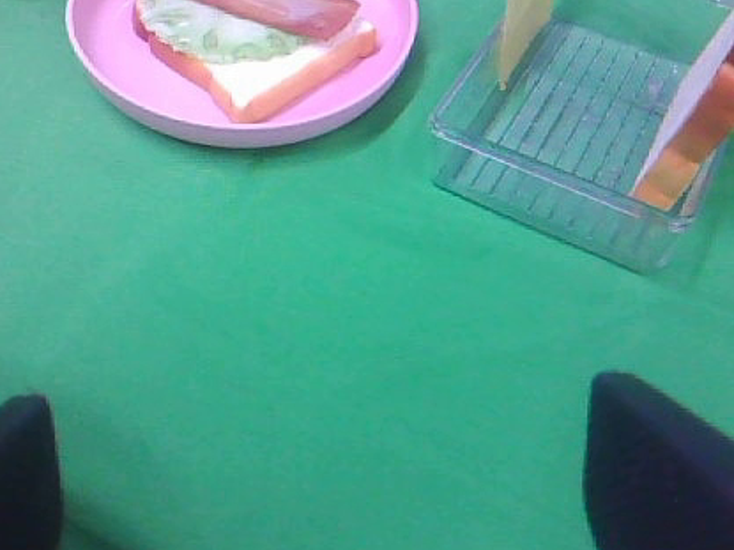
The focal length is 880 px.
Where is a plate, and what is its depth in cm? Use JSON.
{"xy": [145, 89], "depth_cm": 50.6}
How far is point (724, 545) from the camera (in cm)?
8.7
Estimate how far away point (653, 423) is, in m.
0.101
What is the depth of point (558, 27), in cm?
56.1
